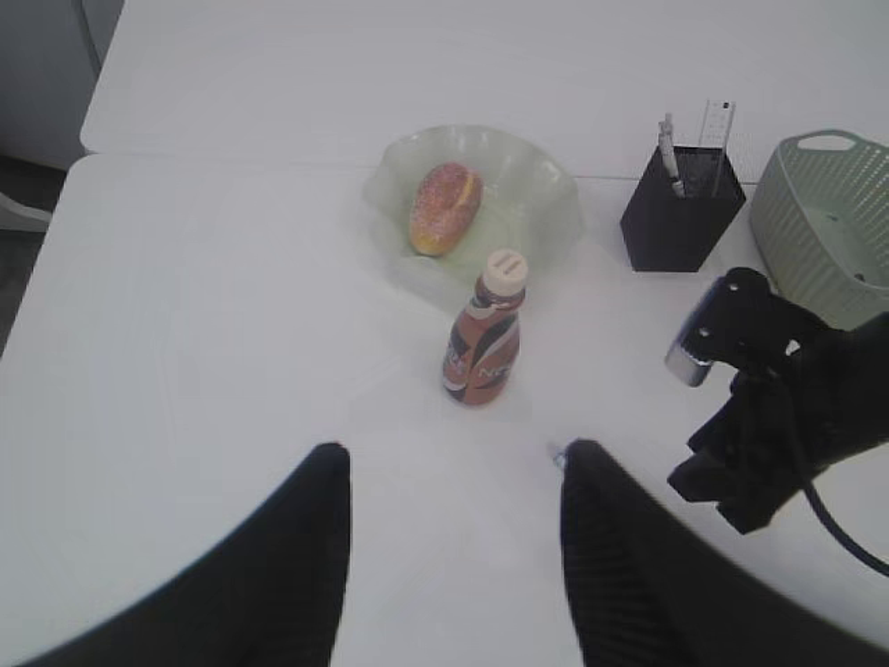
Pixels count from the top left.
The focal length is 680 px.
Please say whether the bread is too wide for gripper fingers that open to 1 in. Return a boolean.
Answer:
True
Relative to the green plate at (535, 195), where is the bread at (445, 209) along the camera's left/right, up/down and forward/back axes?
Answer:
3.8 in to the left / 1.0 in down / 2.8 in back.
